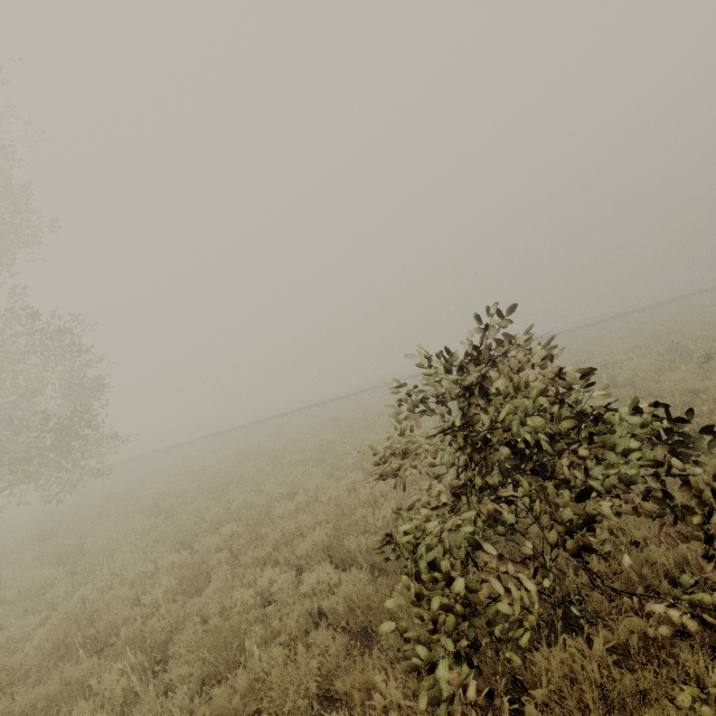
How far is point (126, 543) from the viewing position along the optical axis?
9.33 metres

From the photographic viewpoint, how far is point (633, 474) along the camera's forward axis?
242 centimetres

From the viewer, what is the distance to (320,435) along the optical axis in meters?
15.3

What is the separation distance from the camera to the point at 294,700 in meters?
3.34

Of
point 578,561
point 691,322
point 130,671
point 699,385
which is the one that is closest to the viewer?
point 578,561

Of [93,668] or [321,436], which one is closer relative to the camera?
[93,668]

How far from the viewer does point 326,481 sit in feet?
28.3

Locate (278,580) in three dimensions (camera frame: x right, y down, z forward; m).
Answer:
(-1.20, 3.32, 5.35)

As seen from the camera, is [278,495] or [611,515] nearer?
[611,515]

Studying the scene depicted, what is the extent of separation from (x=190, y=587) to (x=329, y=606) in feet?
9.54

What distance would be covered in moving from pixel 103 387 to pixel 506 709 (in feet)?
60.4

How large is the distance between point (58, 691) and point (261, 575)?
2.50 meters

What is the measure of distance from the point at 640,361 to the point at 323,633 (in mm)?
12547

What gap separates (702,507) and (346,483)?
21.0 ft

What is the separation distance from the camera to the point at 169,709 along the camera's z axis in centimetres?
355

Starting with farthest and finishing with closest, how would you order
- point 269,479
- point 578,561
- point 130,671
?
point 269,479 > point 130,671 > point 578,561

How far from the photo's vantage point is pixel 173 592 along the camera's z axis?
19.3 feet

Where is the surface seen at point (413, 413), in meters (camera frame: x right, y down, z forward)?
(0.65, 0.65, 4.20)

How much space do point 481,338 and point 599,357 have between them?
557 inches

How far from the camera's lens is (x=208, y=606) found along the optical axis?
16.9 ft

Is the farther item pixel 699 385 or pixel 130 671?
pixel 699 385

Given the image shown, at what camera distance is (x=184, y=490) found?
482 inches

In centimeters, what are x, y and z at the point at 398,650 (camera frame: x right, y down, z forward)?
(35, 253, 310)
